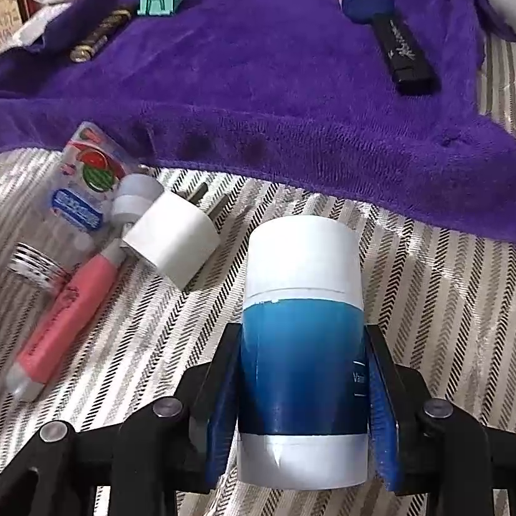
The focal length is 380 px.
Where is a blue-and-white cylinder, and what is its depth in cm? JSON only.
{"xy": [303, 394], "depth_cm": 8.7}
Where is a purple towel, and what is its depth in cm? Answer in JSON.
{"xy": [258, 82], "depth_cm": 21.0}
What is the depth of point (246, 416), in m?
0.090
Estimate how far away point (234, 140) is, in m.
0.157
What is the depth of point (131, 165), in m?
0.179
